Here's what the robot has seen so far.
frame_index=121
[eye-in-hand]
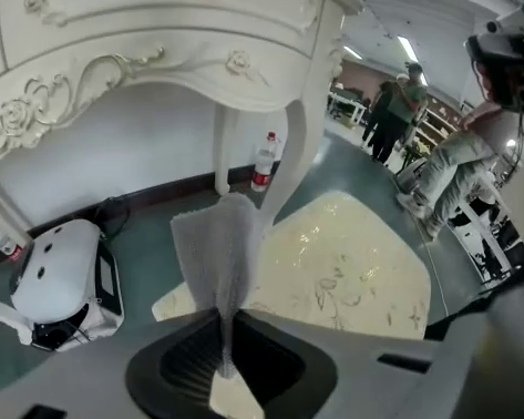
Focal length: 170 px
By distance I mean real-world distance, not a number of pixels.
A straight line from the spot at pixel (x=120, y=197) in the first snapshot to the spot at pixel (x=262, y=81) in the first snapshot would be 66.7 cm long.
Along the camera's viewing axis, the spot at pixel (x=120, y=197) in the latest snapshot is 52.6 cm out.
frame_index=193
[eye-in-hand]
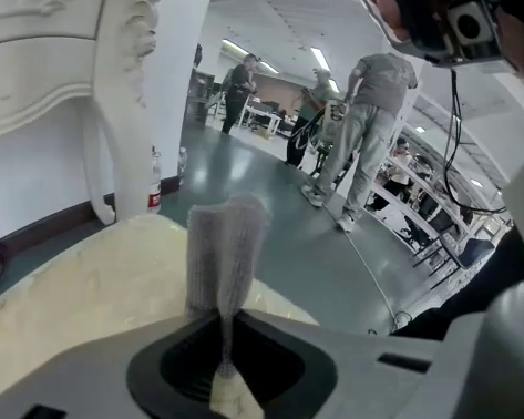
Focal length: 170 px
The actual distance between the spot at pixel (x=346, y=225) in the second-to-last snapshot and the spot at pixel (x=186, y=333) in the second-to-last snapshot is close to 25.1 cm.
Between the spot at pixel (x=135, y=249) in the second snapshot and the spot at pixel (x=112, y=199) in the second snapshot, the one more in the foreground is the spot at pixel (x=135, y=249) in the second snapshot.
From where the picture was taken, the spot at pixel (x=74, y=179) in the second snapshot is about 36.2 cm away.
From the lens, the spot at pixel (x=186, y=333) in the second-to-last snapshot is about 6.2 cm away.
